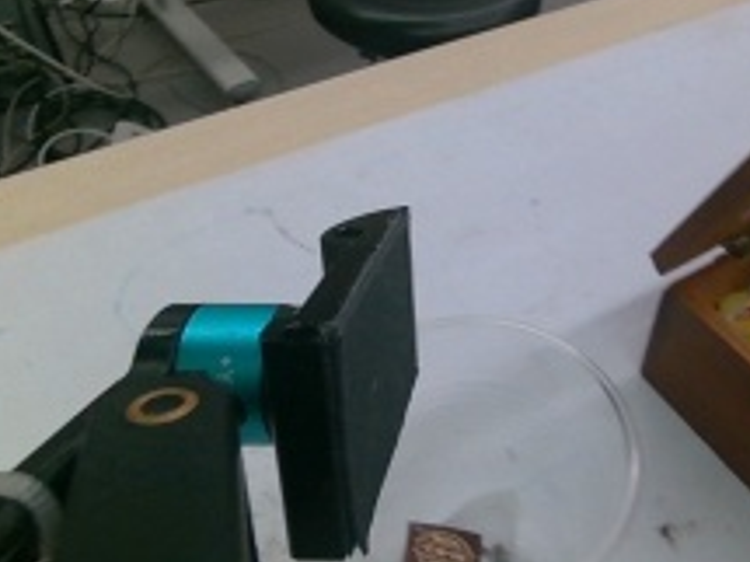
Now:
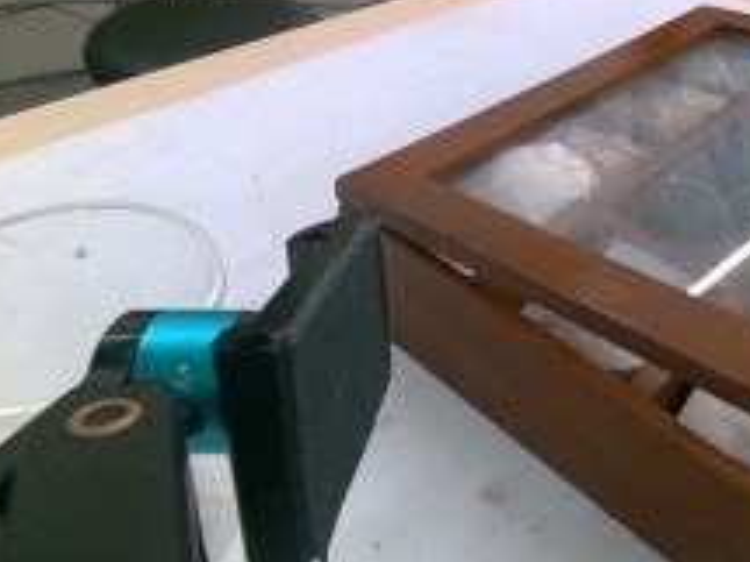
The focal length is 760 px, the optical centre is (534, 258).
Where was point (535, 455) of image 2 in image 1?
out of view
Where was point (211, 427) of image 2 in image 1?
on the gripper
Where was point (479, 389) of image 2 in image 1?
out of view
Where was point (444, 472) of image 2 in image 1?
out of view
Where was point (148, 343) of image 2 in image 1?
on the gripper
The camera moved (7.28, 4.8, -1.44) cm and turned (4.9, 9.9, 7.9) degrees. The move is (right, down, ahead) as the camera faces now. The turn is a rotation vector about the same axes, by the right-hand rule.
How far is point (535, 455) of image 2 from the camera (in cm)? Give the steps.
Match in image 1: out of view, so can't triangulate
Estimated depth ≈ 25.8 cm
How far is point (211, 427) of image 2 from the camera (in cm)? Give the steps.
Match in image 1: it moves with the camera, so can't triangulate
Estimated depth ≈ 7.8 cm
